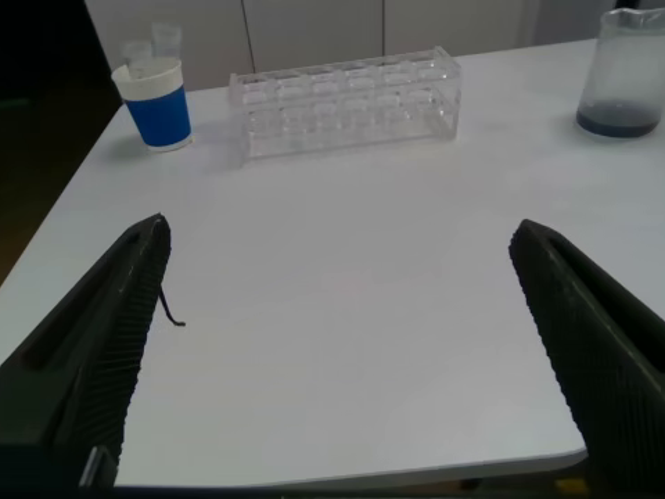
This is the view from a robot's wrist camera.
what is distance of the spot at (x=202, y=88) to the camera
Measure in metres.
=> Around 1.317 metres
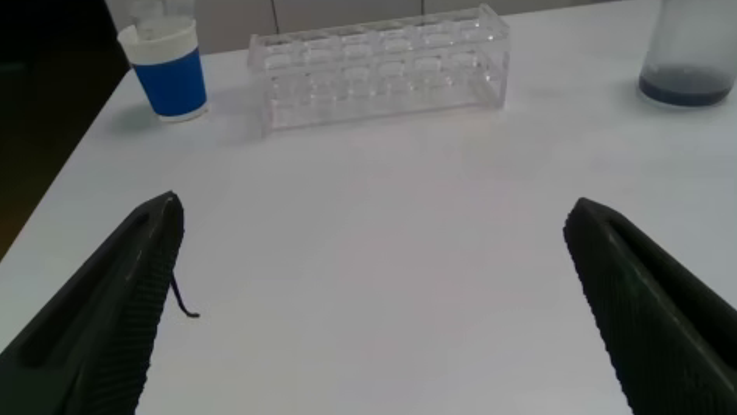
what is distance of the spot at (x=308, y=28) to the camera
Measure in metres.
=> Around 1.394 metres
